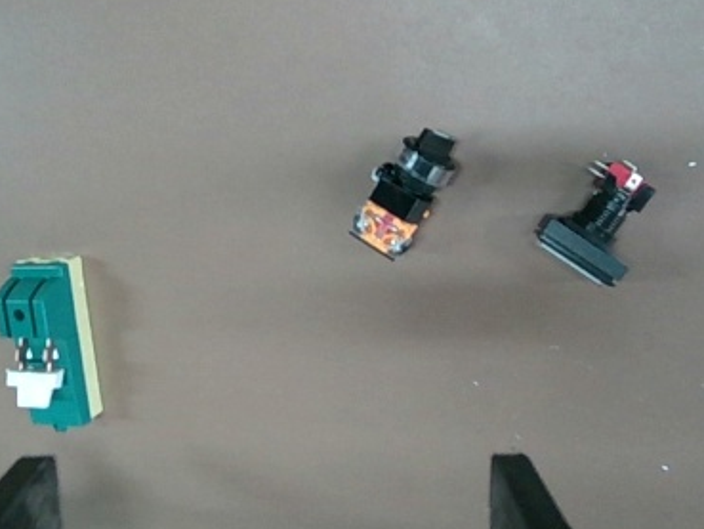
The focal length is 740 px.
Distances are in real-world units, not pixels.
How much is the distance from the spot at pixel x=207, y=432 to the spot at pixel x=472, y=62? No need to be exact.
31 cm
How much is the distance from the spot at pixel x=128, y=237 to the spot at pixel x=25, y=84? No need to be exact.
13 cm
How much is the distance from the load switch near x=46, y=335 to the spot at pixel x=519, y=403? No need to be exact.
31 cm
